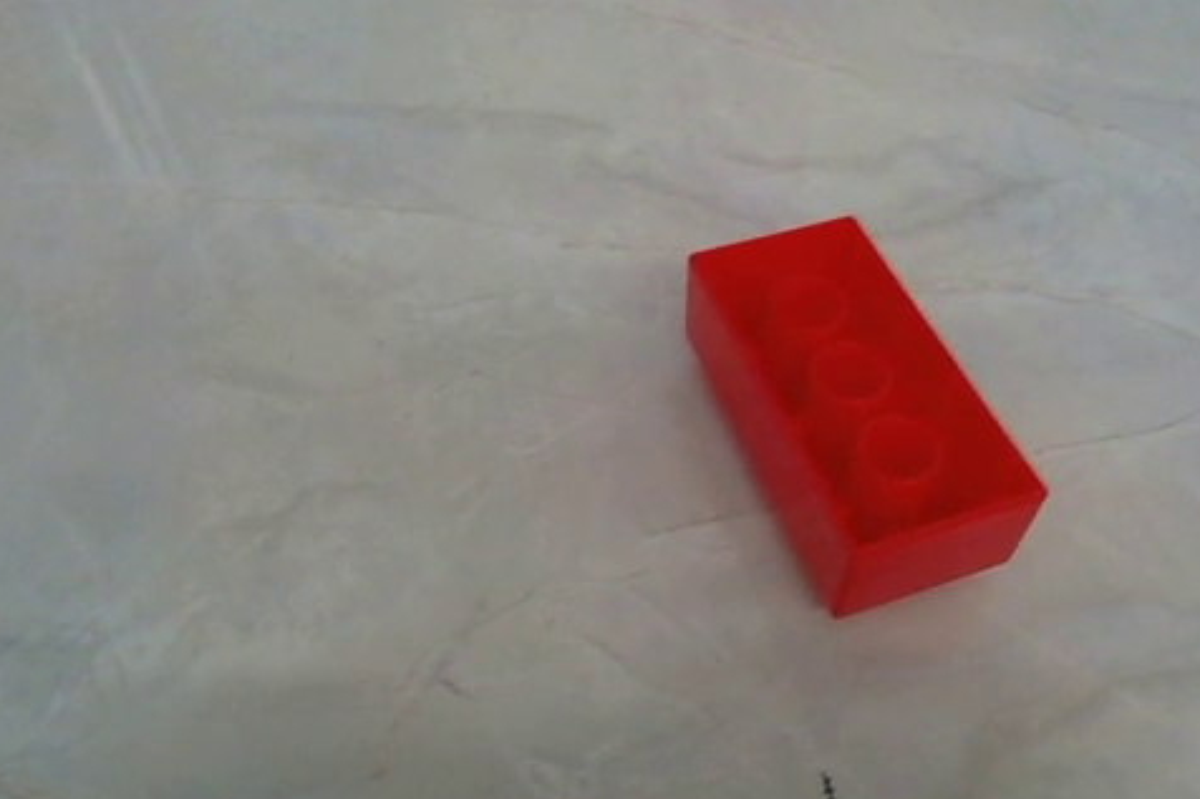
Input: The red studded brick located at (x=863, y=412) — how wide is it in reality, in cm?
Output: Around 3.6 centimetres across.
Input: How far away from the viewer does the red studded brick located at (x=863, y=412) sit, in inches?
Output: That's 5.7 inches.
